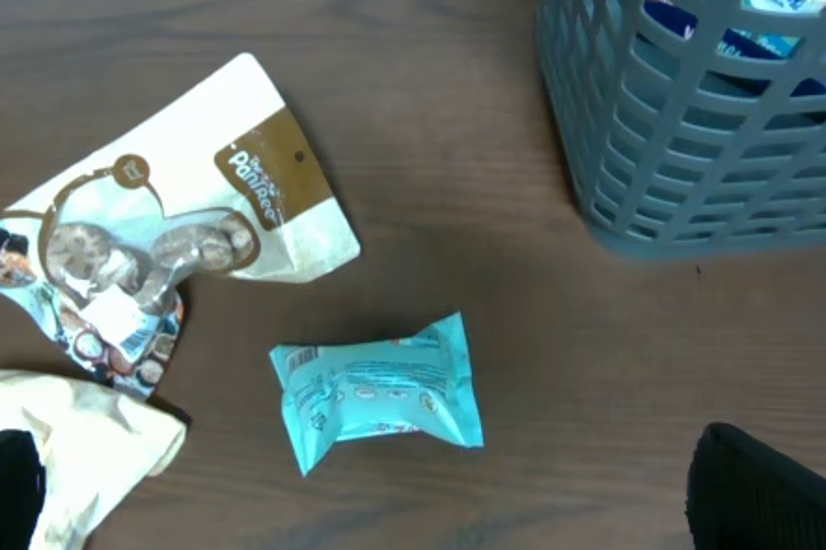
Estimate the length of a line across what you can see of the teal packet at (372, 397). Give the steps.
True size ≈ 11.0 cm
Edge pixels: (284, 413), (470, 380)
Size in pixels = √((470 - 284)² + (413 - 380)²) = 189 px
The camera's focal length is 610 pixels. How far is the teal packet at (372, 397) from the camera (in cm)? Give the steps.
Depth = focal length × true size / size in pixels = 610 × 11.0 / 189 = 35.5 cm
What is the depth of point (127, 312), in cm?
39.0
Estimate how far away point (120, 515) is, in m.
0.374
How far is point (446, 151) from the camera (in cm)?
46.8
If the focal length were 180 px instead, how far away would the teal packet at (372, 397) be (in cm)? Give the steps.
Depth = focal length × true size / size in pixels = 180 × 11.0 / 189 = 10.5 cm
